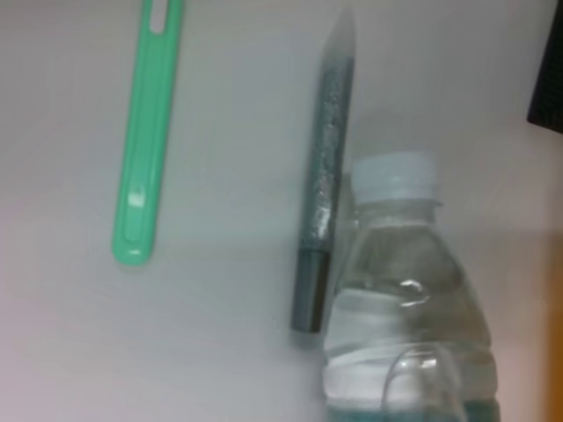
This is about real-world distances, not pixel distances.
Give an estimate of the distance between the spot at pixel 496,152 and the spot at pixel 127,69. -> Close to 16.1 centimetres.
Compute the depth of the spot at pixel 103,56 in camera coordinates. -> 22.3 centimetres, roughly.
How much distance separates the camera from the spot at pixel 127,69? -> Around 22.3 centimetres.
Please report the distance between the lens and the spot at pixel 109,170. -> Around 21.9 centimetres.
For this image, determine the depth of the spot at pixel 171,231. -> Around 21.9 centimetres.
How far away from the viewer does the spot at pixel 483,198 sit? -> That's 23.2 centimetres.
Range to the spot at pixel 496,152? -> Estimated at 23.4 centimetres.
